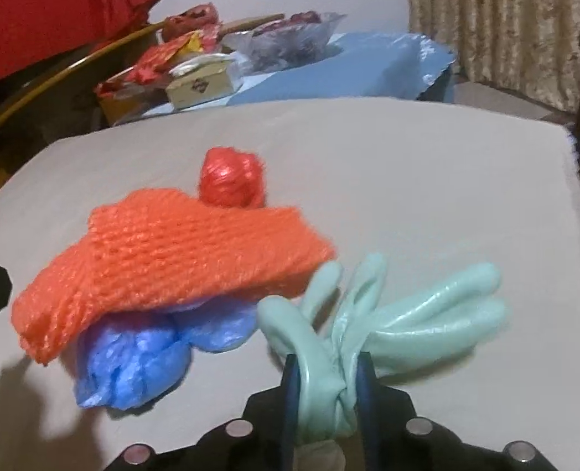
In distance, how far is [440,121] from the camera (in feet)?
1.06

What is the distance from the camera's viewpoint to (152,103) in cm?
65.4

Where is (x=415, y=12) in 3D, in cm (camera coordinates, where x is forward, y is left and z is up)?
(194.5, -82.9, 164.8)

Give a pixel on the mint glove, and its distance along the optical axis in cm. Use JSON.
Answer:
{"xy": [383, 320], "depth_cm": 12.3}

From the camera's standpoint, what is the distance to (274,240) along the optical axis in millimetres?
187

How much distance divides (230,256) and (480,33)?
2262mm

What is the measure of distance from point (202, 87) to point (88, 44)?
0.94 m

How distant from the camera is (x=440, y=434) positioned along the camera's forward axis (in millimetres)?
63

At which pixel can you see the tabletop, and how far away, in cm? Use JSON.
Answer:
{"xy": [410, 165], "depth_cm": 26.9}

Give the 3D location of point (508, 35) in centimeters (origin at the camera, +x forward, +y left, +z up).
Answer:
(144.0, -122.1, 124.7)

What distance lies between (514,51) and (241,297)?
2183mm

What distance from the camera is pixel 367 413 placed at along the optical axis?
0.08 meters

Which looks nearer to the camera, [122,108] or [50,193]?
[50,193]

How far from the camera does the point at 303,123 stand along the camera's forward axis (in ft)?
1.24

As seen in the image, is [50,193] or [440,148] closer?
[440,148]

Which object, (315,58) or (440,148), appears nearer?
(440,148)

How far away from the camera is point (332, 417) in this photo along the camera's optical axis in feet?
0.33

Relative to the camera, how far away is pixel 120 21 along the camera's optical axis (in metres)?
0.96

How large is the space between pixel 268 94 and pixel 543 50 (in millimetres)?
1839
